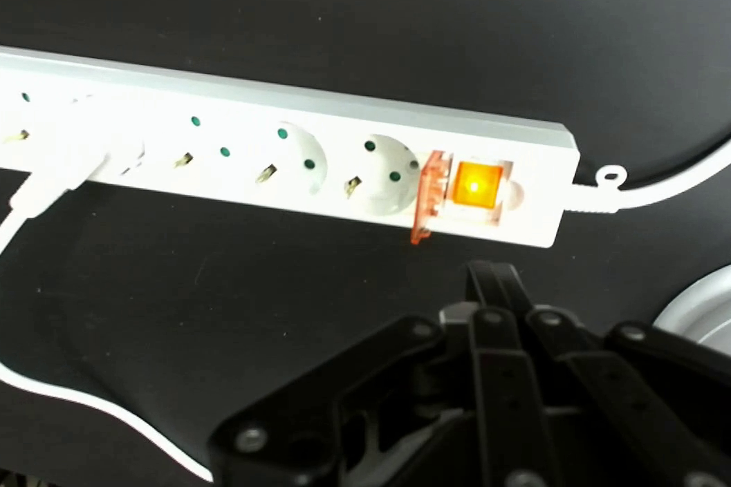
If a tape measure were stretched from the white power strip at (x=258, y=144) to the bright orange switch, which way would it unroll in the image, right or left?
right

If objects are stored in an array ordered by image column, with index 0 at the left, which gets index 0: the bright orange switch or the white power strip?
the white power strip

